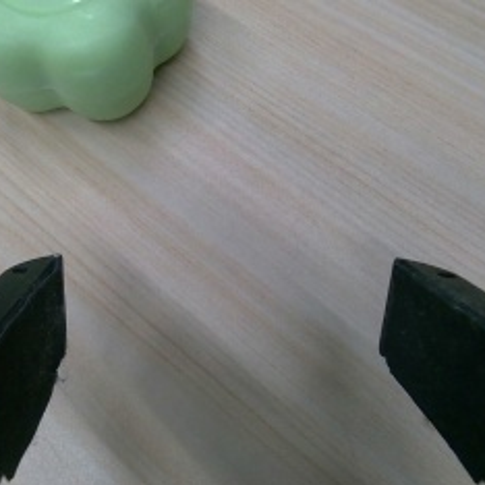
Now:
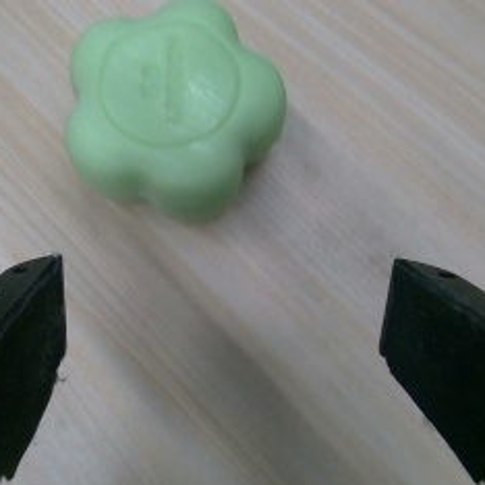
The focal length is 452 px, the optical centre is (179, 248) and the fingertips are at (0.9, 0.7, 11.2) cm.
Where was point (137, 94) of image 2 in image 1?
out of view
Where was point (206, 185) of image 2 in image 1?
[101, 48]
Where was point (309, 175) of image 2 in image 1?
[236, 64]
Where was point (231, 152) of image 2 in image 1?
[123, 13]
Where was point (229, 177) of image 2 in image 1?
[126, 40]
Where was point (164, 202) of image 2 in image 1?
[66, 81]
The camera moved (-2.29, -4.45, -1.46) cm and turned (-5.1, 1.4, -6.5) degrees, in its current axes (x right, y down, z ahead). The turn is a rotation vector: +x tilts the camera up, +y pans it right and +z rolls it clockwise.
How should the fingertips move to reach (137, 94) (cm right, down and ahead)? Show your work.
Same point in image 1: out of view, so can't triangulate
Depth by eye ≈ 12.2 cm
Right of the camera = (x - centre x) * depth / focal length = (137 - 179) * 12.2 / 452 = -1.1 cm
Down from the camera = (y - centre y) * depth / focal length = (94 - 248) * 12.2 / 452 = -4.2 cm
From the fingertips = (right, down, depth) - fingertips = (-1.1, -4.2, 12.2) - (0.9, 0.7, 11.2) = (-2.0, -4.9, 1.0) cm
Would closing now pinch that exact spot? no
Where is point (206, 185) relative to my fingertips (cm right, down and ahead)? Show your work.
Same point in image 1: (101, 48)
Lens distortion: small
Without the rotation = (101, 48) rotated by (5.1, -1.4, 6.5) degrees = (112, -12)
Disparity in y = -12 - 185 = -197 px
Pixels from centre = -12 - 248 = -260 px
Depth = (focal length * move down - pixels from centre * move ahead) / disparity = (452 * (-4.45) - (-260) * (-1.46)) / (-197) = (-2011.4 - 379.6) / (-197) = -2391 / (-197) = 12.1 cm
Right of the camera = (x - centre x) * depth / focal length = (206 - 179) * 12.1 / 452 = 0.7 cm
Down from the camera = (y - centre y) * depth / focal length = (185 - 248) * 12.1 / 452 = -1.7 cm
From the fingertips = (right, down, depth) - fingertips = (0.7, -1.7, 12.1) - (0.9, 0.7, 11.2) = (-0.2, -2.4, 0.9) cm
Would closing now pinch that exact spot? no
